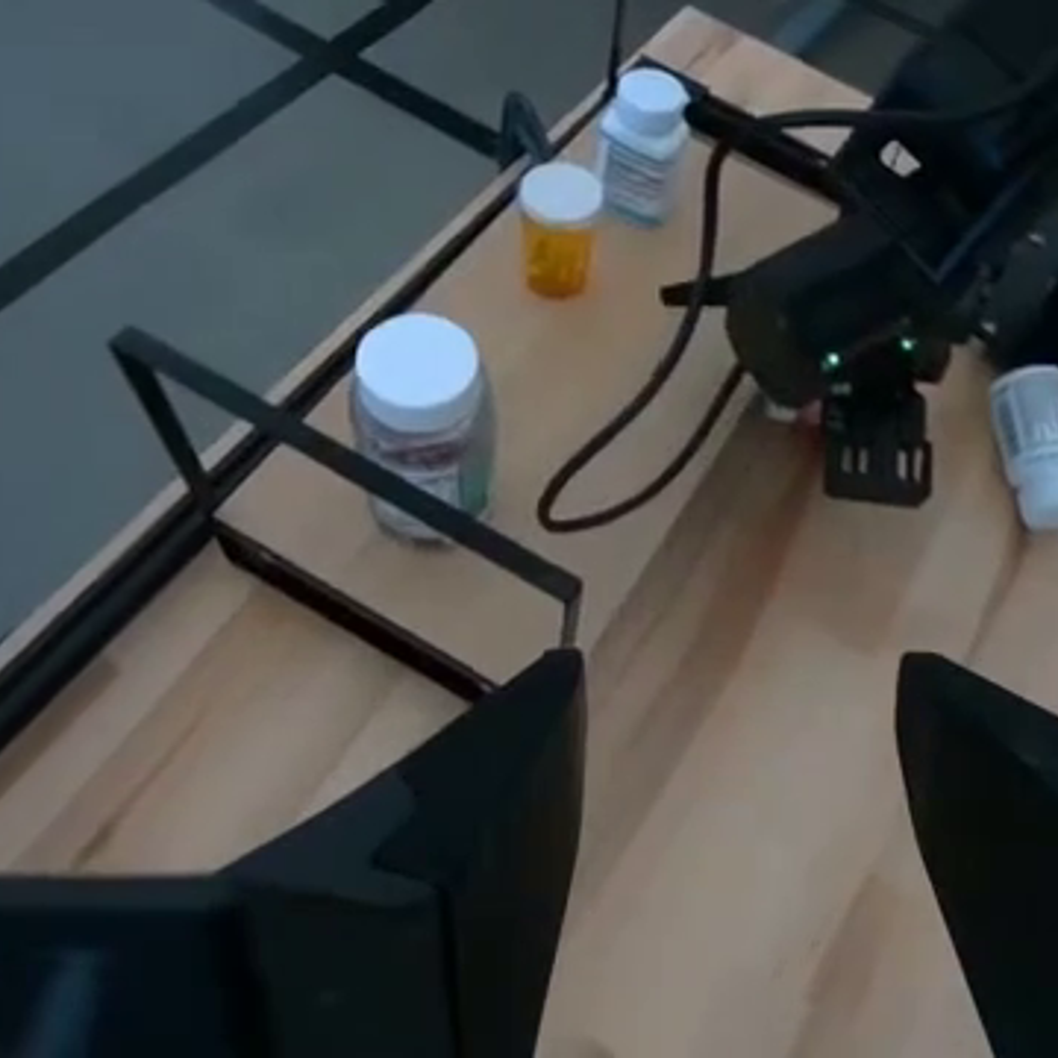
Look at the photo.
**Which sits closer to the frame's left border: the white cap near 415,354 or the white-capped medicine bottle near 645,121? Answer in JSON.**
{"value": "the white cap"}

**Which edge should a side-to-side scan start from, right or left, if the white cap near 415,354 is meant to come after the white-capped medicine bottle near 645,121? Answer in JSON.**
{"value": "right"}

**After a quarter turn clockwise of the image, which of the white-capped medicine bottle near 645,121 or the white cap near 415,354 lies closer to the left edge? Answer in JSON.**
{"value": "the white cap"}

